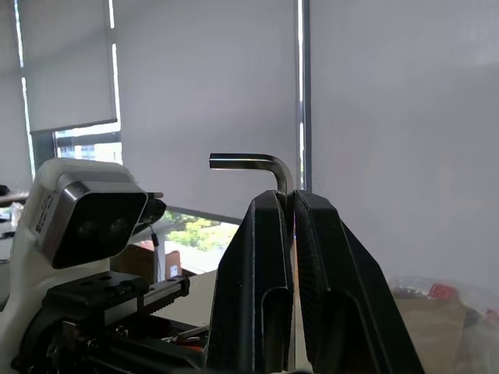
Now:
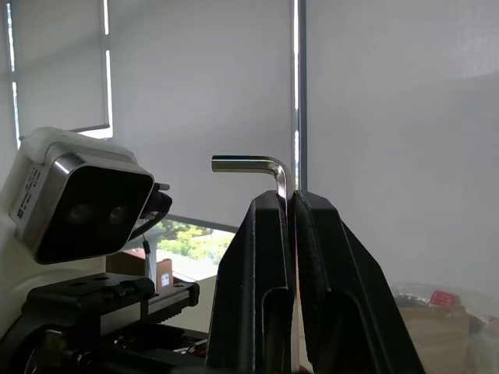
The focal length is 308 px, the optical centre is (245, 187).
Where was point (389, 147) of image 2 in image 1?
[392, 141]
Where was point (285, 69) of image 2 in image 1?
[288, 63]
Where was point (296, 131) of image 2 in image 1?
[301, 123]
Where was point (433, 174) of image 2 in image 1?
[435, 168]
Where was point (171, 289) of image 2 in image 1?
[166, 283]
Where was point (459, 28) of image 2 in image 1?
[464, 19]
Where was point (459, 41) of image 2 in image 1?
[463, 33]
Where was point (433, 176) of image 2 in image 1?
[436, 170]
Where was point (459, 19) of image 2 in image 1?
[464, 11]
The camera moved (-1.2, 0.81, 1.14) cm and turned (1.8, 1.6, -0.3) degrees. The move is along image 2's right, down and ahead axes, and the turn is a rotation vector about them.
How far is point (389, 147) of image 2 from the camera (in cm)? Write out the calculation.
Match in image 1: (392, 141)
Lens distortion: small
Corrected for the turn = (392, 141) rotated by (-1.8, -1.6, 0.3) degrees = (381, 152)
Shift in x = 381 − 389 = -8 px, too small to triangulate
Depth ≈ 66.4 cm
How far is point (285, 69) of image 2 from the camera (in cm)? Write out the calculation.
Match in image 1: (288, 63)
Lens distortion: small
Corrected for the turn = (288, 63) rotated by (-1.8, -1.6, 0.3) degrees = (279, 75)
Shift in x = 279 − 285 = -6 px, too small to triangulate
Depth ≈ 79.5 cm
